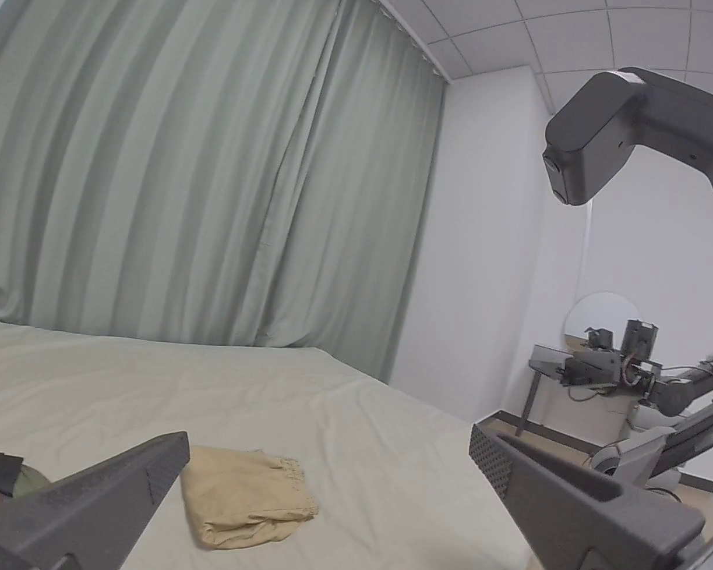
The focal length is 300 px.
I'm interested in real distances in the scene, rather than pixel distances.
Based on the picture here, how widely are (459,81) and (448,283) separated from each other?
1891 mm

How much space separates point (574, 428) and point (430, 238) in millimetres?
1995

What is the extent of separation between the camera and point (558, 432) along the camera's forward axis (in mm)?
2142

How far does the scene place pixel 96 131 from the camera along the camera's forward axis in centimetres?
84.3

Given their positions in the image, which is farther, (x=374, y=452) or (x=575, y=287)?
(x=575, y=287)

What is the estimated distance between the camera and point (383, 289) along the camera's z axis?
224.1 cm

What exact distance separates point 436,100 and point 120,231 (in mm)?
2608

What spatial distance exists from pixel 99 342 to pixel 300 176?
125.2 centimetres

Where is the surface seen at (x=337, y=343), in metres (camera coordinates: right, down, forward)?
(-0.126, 0.401, 2.044)

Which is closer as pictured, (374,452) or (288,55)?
(374,452)

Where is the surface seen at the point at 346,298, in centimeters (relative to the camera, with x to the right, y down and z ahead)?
(-6.3, 8.9, 203.2)

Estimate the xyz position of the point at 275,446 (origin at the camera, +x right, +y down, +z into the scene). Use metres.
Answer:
(-0.201, 0.418, 0.706)

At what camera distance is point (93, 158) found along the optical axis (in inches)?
34.21

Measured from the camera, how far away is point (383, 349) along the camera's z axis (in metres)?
2.359

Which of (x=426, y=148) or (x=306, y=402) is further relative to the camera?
(x=426, y=148)

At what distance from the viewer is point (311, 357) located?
1.664 metres

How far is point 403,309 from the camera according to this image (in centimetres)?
245.8

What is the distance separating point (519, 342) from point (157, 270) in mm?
2679

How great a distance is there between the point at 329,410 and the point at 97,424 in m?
0.733

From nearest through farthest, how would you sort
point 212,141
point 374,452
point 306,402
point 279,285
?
point 374,452 < point 306,402 < point 212,141 < point 279,285

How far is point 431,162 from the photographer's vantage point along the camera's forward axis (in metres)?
2.465

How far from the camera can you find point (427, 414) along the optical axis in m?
1.227

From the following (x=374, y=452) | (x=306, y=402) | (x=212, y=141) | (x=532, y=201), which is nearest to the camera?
(x=374, y=452)
